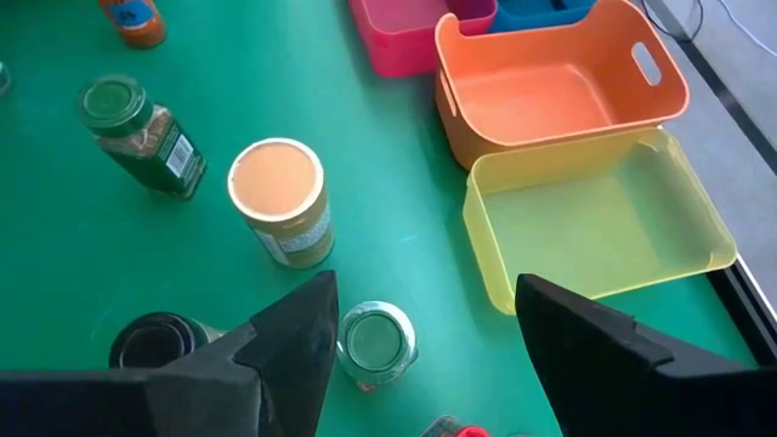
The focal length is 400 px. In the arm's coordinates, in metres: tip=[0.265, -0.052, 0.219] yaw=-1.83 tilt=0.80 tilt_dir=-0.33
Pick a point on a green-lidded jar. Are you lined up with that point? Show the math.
Green-lidded jar: pixel (376, 338)
Spot straight below the gripper: (398, 346)
Offset right in the image: about -0.011 m
Offset up in the image: about 0.004 m
Image right, in the arm's axes = (cos(yaw), sin(yaw)) = (cos(-1.83), sin(-1.83)) = (-0.256, -0.967)
Image up, in the arm's axes = (-sin(yaw), cos(yaw)) = (0.967, -0.256)
Move = offset right * image right + offset up * image up = -0.011 * (-0.256, -0.967) + 0.004 * (0.967, -0.256) = (0.007, 0.010) m
Goal = tip + move = (0.265, -0.052) + (0.007, 0.010) = (0.272, -0.042) m
Length of the move = sqrt(0.007^2 + 0.010^2) = 0.012 m
Lined up (within 0.02 m)? 0.012 < 0.02, so yes
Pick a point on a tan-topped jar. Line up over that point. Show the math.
Tan-topped jar: pixel (276, 187)
Spot straight below the gripper: (398, 346)
Offset right in the image: about -0.075 m
Offset up in the image: about 0.091 m
Image right, in the arm's axes = (cos(yaw), sin(yaw)) = (cos(-1.83), sin(-1.83)) = (-0.256, -0.967)
Image up, in the arm's axes = (-sin(yaw), cos(yaw)) = (0.967, -0.256)
Move = offset right * image right + offset up * image up = -0.075 * (-0.256, -0.967) + 0.091 * (0.967, -0.256) = (0.107, 0.049) m
Goal = tip + move = (0.265, -0.052) + (0.107, 0.049) = (0.372, -0.003) m
Length of the move = sqrt(0.107^2 + 0.049^2) = 0.118 m
Lined up to begin with (within 0.02 m)? 0.118 >= 0.02, so no
